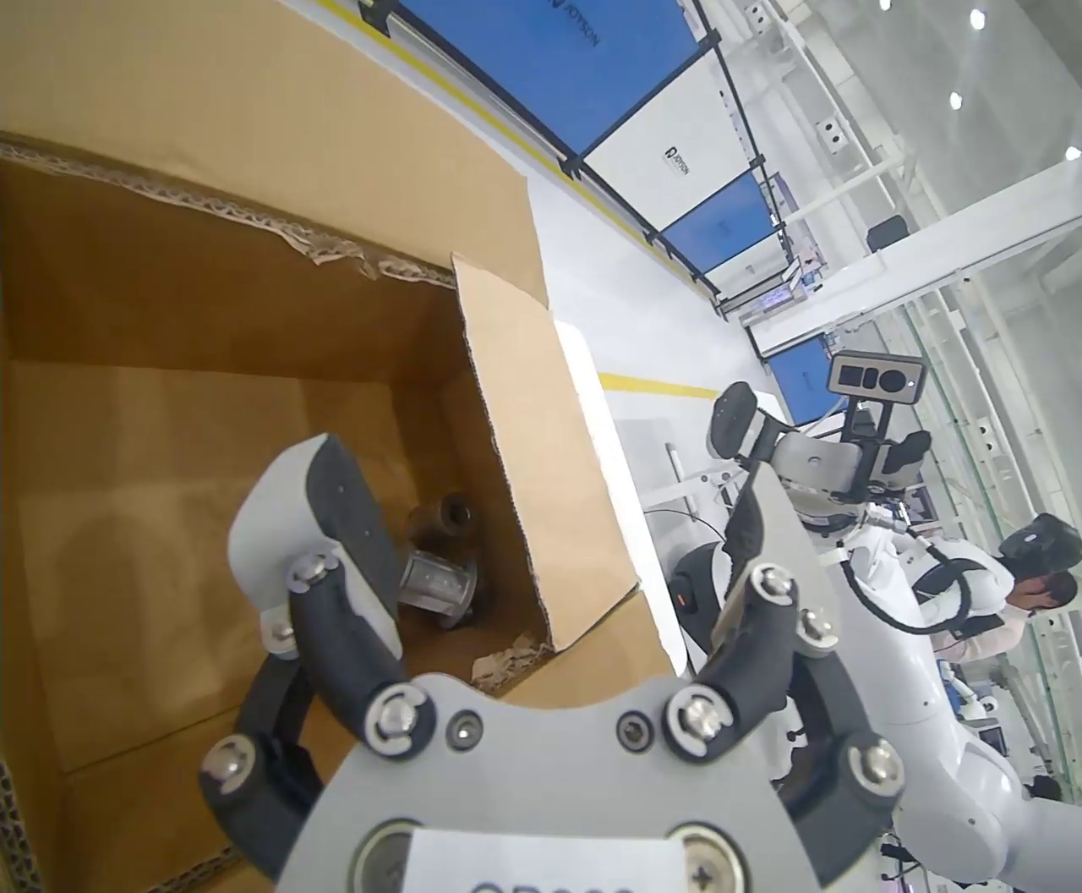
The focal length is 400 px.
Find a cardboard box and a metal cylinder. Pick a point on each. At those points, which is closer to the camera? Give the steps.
Cardboard box: pixel (254, 246), depth ~ 18.0 cm
Metal cylinder: pixel (449, 519), depth ~ 31.9 cm
Comparison: 18.0 < 31.9
Closer: cardboard box
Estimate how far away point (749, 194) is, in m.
3.57
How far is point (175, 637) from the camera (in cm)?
21.1
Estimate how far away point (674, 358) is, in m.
3.35
